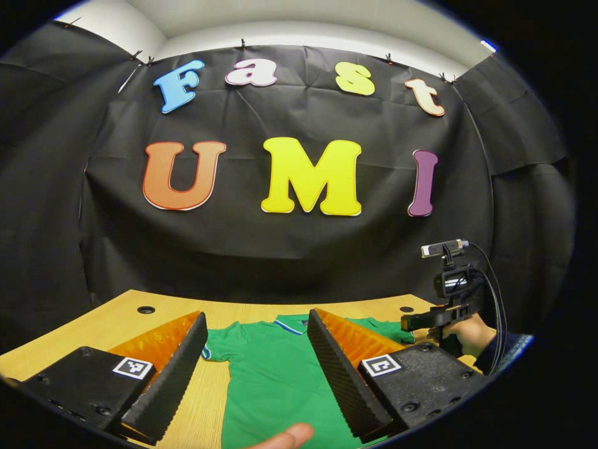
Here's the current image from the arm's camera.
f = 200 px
Prompt: How far away does the surface at [315, 267] sit from the point where this was shot?
(1) 668 mm (2) 447 mm
Response: 1

Prompt: How far away does the surface at [122, 146] sit from the point where this was shot?
(1) 870 mm (2) 478 mm
Response: 2

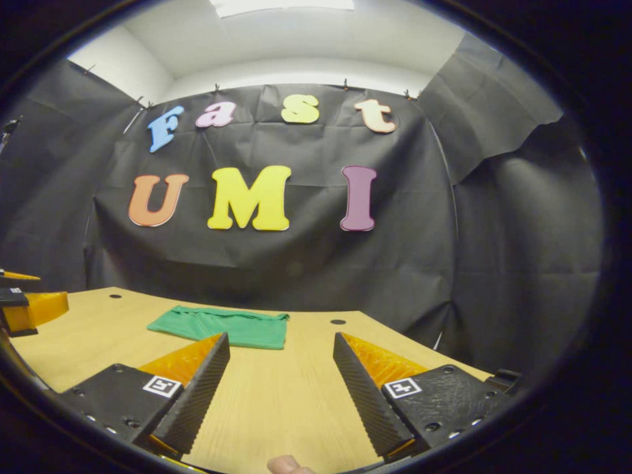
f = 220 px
Prompt: How far away does the surface at [266, 218] sit from the point where this was shot?
(1) 385 mm (2) 1793 mm (3) 3868 mm (4) 831 mm
Response: 4

Prompt: How far away does the surface at [355, 215] sit from the point where this was shot?
(1) 3171 mm (2) 1645 mm (3) 442 mm (4) 853 mm
Response: 4

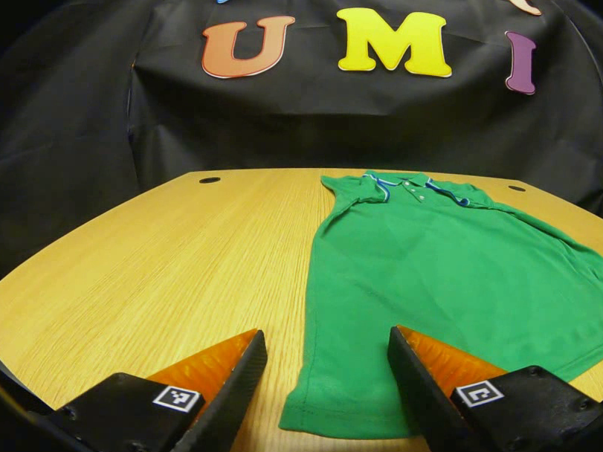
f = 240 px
Prompt: How far away does the surface at [140, 325] sit from the point where this was shot?
(1) 310 mm (2) 673 mm (3) 66 mm (4) 143 mm
Response: 4

Prompt: How far away does the surface at [478, 314] sit from the point where this was shot?
(1) 272 mm (2) 139 mm
Response: 2

